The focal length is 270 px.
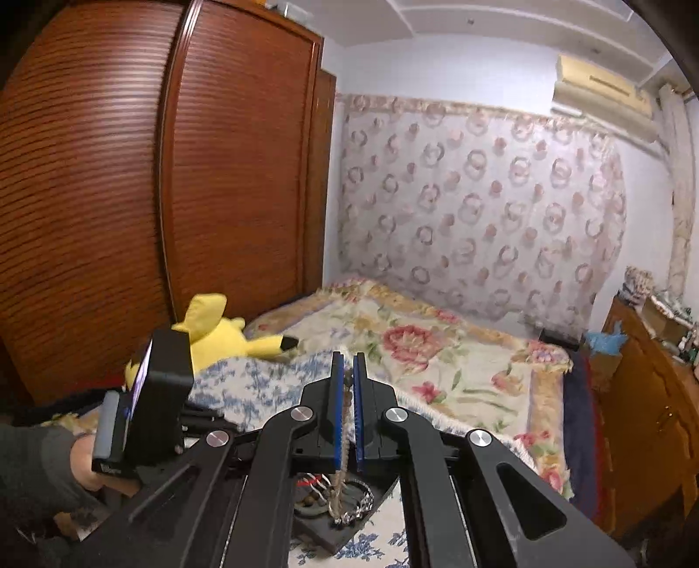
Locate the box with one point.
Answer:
(350,531)

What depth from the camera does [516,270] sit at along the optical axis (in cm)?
167.6

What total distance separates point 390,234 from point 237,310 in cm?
141.2

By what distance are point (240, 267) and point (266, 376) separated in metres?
0.70

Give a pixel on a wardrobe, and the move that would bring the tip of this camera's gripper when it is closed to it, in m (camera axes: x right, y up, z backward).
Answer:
(153, 196), offset (-0.640, 0.358, -0.540)

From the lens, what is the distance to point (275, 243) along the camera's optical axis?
120.4 centimetres

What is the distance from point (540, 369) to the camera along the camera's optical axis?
3.038 feet

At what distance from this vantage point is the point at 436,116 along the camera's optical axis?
1.60m

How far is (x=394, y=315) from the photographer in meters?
1.34

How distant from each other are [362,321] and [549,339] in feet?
4.92

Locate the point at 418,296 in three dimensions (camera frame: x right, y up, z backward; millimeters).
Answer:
(575, -13, -2160)

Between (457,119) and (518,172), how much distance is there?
0.58 m

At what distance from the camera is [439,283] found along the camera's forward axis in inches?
79.83

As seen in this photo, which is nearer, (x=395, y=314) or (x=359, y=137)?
(x=395, y=314)

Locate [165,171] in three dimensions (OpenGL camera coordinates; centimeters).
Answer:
(-58.2, 39.3, -64.5)

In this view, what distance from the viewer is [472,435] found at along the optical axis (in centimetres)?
6.5

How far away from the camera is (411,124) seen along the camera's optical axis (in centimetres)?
171.5

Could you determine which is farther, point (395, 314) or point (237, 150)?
point (395, 314)

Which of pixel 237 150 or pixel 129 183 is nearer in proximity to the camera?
pixel 129 183
